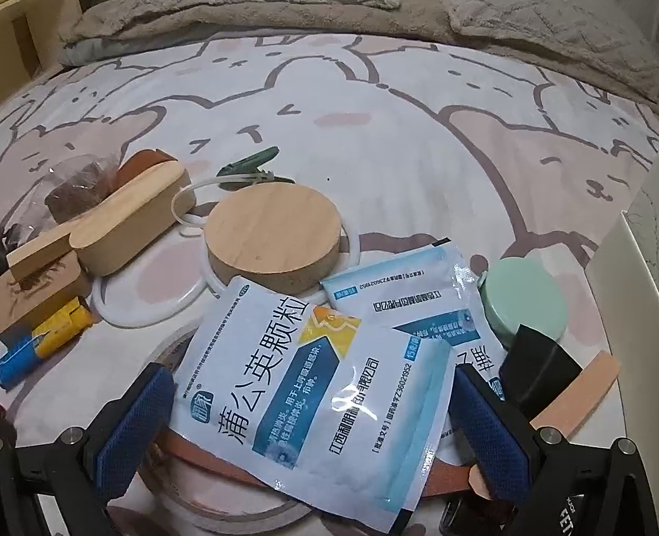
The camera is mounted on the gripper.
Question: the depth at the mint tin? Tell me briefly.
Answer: Depth: 12.6 cm.

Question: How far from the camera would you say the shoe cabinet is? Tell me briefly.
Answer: I can't see the shoe cabinet here.

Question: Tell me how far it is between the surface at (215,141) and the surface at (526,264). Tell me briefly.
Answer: They're about 23.8 cm apart.

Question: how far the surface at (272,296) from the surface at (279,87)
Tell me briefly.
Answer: They're about 27.0 cm apart.

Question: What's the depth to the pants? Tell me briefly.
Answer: I'd need a view that shows the pants, and this one doesn't.

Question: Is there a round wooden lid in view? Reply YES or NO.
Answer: YES

